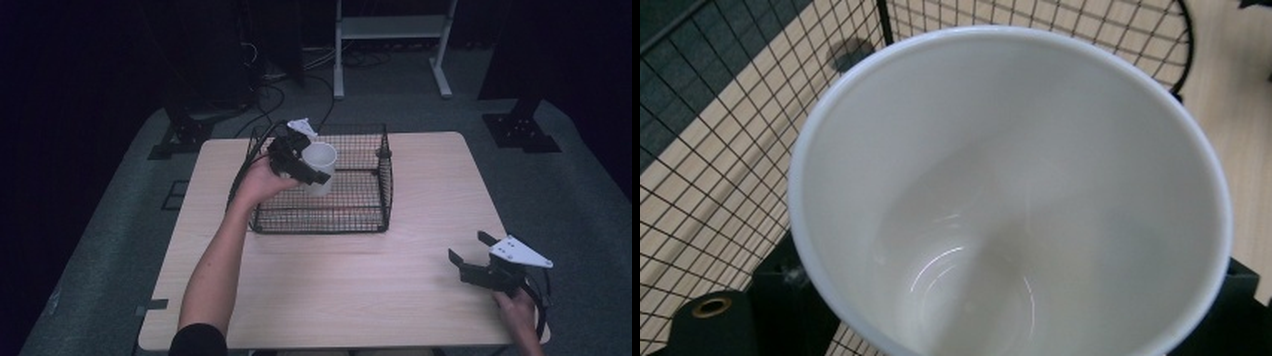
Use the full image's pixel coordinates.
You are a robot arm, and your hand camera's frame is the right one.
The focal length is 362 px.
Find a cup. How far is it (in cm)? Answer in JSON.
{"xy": [1009, 206], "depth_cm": 10.6}
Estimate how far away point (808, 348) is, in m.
0.070
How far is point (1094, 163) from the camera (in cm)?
7.6
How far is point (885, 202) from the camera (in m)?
0.084
